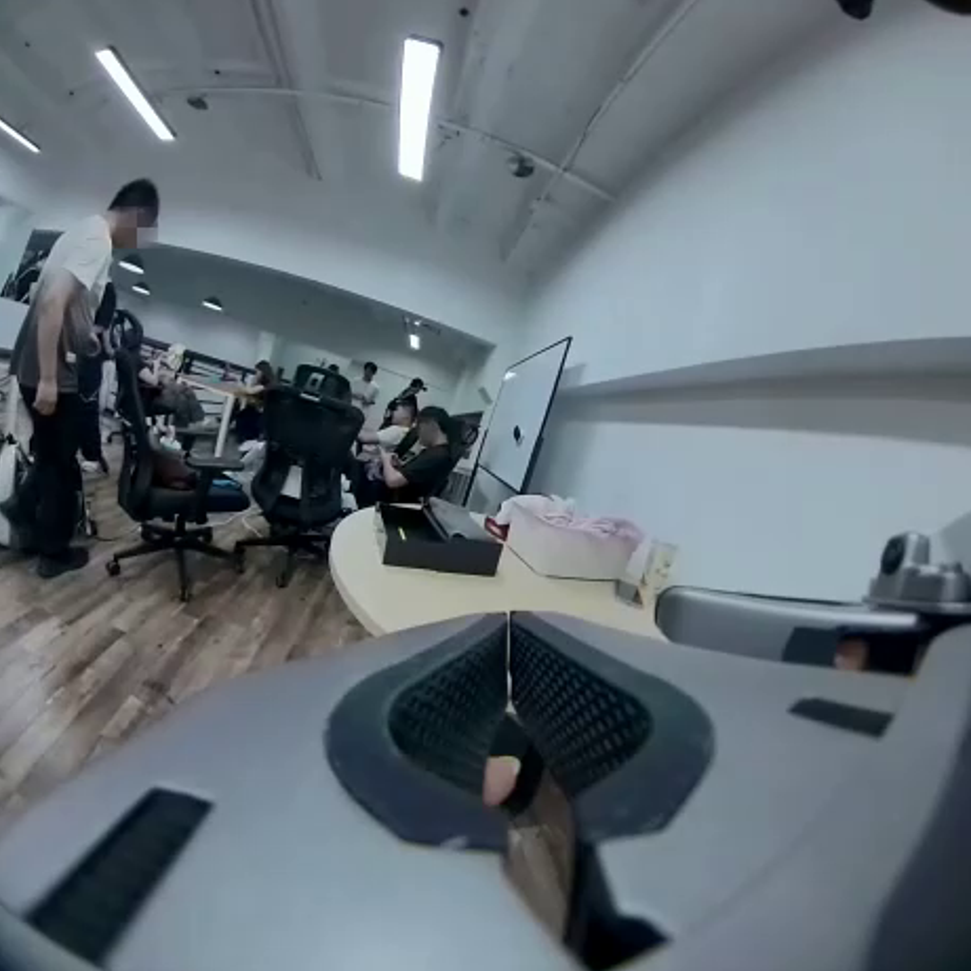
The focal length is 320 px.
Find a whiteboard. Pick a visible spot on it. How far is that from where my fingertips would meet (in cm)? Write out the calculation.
Where the fingertips would meet: at (523, 596), depth ≈ 11.0 cm
Whiteboard: at (529, 384), depth ≈ 200.3 cm
Forward = object depth - fingertip depth = 200.3 - 11.0 = 189.3 cm
Right of the fingertips ≈ 17.4 cm
Down from the fingertips ≈ -47.7 cm
Distance = √(forward² + right² + down²) = √(189.3² + 17.4² + (-47.7)²) = 196.0 cm
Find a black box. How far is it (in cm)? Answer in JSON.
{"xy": [441, 546], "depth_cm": 62.0}
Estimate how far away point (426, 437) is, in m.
2.09
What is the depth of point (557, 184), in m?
1.99
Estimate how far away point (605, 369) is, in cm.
143.5
